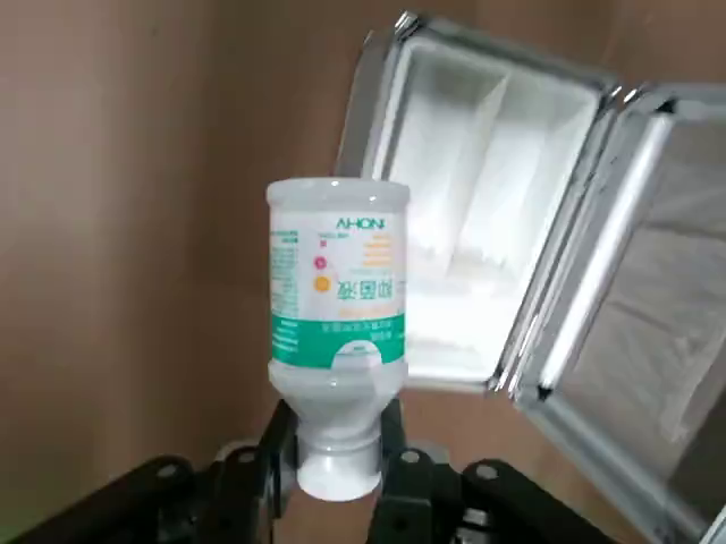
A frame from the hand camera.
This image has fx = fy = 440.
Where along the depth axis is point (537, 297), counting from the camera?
About 34.6 cm.
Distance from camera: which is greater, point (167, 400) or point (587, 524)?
Point (167, 400).
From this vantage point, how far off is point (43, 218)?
About 36.1 cm.
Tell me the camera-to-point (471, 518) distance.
About 9.7 cm.
